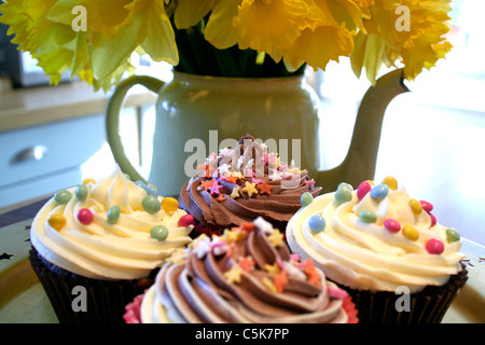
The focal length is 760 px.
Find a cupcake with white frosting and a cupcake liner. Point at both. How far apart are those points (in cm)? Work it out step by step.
Cupcake with white frosting: at (382, 250), depth: about 30.1 cm
Cupcake liner: at (417, 303), depth: about 30.2 cm
Difference across the image: about 2.5 cm
Depth difference = 30.2 - 30.1 = 0.1 cm
Distance = sqrt(difference across the image^2 + depth difference^2) = sqrt(2.5^2 + 0.1^2) = 2.5 cm
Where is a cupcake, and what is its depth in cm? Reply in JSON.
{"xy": [241, 284], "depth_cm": 26.4}
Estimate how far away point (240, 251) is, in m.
0.270
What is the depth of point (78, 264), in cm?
29.7
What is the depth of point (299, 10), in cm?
27.0
